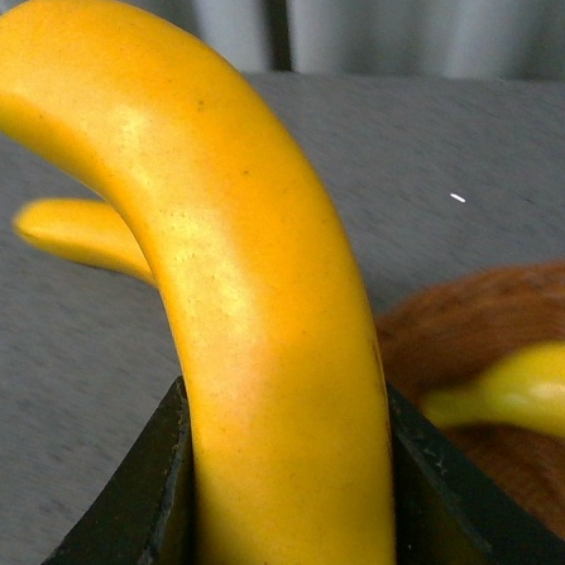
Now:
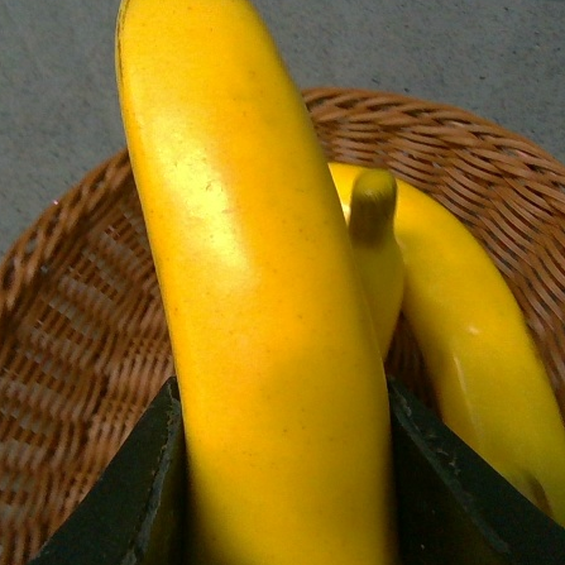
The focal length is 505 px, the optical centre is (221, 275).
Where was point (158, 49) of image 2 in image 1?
moved
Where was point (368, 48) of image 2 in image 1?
[506, 158]
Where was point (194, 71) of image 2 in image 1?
moved
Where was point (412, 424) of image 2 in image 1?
on the gripper
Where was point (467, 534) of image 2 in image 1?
on the gripper
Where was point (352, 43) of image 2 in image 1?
[485, 153]
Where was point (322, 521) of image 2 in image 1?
moved
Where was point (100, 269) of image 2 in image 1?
hidden
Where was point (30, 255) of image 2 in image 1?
hidden
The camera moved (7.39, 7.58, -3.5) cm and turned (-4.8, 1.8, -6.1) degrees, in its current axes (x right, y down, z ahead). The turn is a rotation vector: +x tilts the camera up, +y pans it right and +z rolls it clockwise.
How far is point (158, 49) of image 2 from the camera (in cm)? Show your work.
Match in image 1: it moved, so can't triangulate
Depth by eye ≈ 8.8 cm
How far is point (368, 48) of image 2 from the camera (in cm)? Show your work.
Match in image 1: (506, 158)
Lens distortion: small
Corrected for the turn = (506, 158) rotated by (4.8, -1.8, 6.1) degrees = (504, 146)
Disparity in x = 504 − 368 = 136 px
Pixels from centre = 504 − 221 = 283 px
Depth = (focal length × move right − pixels from centre × move ahead) ÷ disparity = (505 × 7.39 − 283 × (-3.5)) ÷ 136 = (3731.95 − (-990.5)) ÷ 136 = 4722.45 ÷ 136 = 34.7 cm
